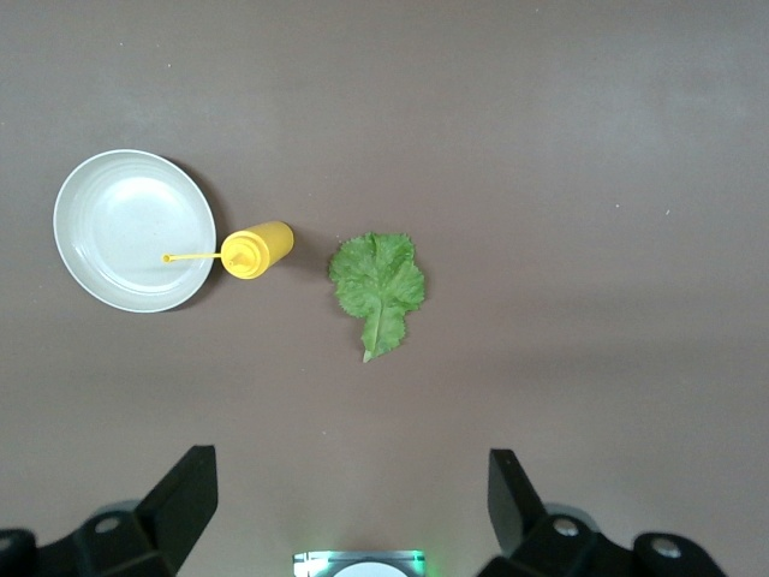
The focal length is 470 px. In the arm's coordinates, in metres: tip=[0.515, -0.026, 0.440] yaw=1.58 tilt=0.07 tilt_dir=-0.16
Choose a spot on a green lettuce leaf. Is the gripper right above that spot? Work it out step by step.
Green lettuce leaf: pixel (379, 279)
Where the gripper would land: (379, 274)
Error right in the image: about 0.000 m
Error up in the image: about -0.006 m
Image right, in the arm's axes = (cos(yaw), sin(yaw)) = (cos(1.58), sin(1.58)) = (-0.009, 1.000)
Image up, in the arm's axes = (-sin(yaw), cos(yaw)) = (-1.000, -0.009)
Move = error right * image right + error up * image up = 0.000 * (-0.009, 1.000) + (-0.006) * (-1.000, -0.009) = (0.006, 0.000) m
Goal = tip + move = (0.515, -0.026) + (0.006, 0.000) = (0.521, -0.026) m
Distance to move = sqrt(0.006^2 + 0.000^2) = 0.006 m
Lined up (within 0.02 m)? 0.006 < 0.02, so yes
